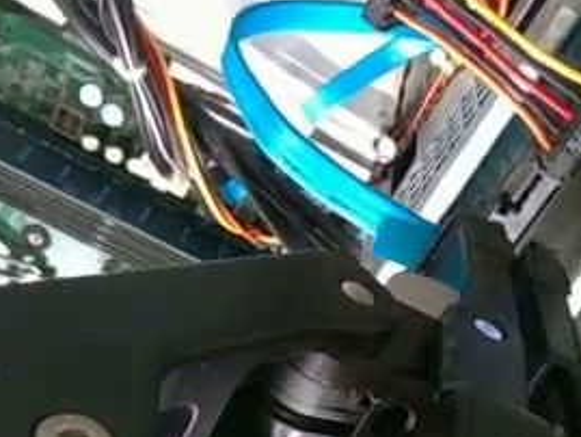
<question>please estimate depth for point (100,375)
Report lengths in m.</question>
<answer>0.08</answer>
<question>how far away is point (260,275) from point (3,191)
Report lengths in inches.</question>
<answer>11</answer>
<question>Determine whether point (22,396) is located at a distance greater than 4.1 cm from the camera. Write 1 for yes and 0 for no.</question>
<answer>1</answer>
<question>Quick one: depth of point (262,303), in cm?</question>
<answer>10</answer>
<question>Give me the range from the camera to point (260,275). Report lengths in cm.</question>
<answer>11</answer>
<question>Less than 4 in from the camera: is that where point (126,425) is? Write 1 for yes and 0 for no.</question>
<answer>1</answer>
